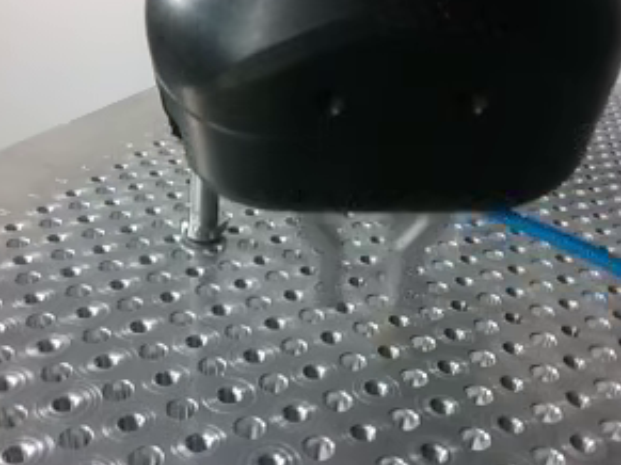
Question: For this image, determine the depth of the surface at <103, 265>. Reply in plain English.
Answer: The surface at <103, 265> sits 249 mm from the camera.

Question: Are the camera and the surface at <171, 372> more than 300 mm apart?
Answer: no

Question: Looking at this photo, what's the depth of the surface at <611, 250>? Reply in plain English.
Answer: The image puts the surface at <611, 250> at a depth of 300 mm.

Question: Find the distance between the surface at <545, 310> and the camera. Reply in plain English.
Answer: The z-distance from the camera to the surface at <545, 310> is 249 mm.

